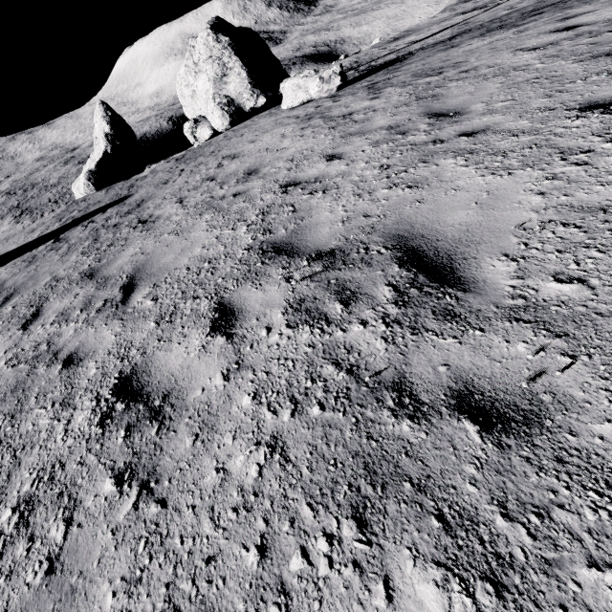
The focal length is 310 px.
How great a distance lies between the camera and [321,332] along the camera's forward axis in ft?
7.97

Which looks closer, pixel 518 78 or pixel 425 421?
pixel 425 421

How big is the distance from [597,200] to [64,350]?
18.4 feet

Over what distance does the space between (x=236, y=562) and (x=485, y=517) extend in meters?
1.17

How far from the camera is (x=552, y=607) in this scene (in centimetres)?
106

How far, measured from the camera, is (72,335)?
4004mm

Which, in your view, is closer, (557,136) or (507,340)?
(507,340)

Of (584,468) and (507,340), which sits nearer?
(584,468)

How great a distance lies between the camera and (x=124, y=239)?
6652 millimetres

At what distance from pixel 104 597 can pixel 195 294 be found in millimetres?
2641

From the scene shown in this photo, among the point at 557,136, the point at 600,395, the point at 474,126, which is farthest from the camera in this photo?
the point at 474,126

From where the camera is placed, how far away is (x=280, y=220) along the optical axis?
4.34 metres

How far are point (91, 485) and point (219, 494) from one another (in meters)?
1.06

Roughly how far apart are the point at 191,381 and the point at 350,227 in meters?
2.33

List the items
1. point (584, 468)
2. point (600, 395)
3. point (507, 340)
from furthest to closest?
point (507, 340)
point (600, 395)
point (584, 468)

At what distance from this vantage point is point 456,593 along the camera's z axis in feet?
3.82

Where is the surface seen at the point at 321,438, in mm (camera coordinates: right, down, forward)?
(92, 776, 1792)

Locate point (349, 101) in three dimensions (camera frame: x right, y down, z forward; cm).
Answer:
(133, -622, 933)

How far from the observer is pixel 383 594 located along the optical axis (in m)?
1.23

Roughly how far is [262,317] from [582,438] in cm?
225

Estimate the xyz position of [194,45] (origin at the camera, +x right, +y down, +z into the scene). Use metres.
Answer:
(-7.02, -16.42, 19.28)

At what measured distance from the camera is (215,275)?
379cm

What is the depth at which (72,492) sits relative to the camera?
2.12m
